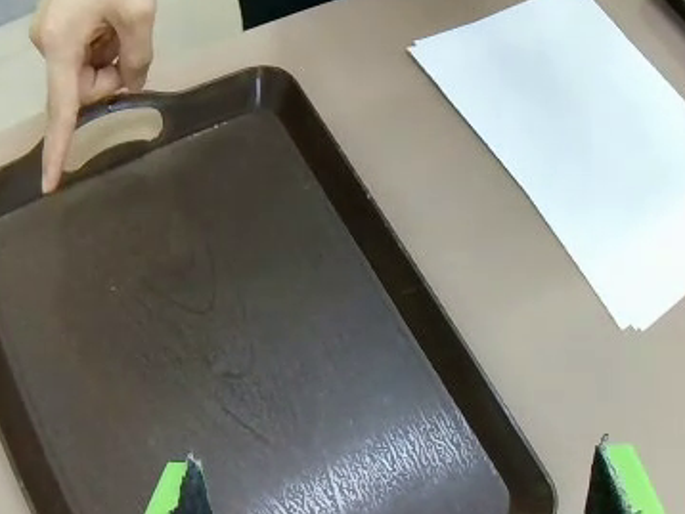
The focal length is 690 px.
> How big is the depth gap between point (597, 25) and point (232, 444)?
20.2 centimetres.
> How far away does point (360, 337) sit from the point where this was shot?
The camera is 45.2 centimetres from point (360, 337).
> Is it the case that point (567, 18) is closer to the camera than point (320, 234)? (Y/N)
N
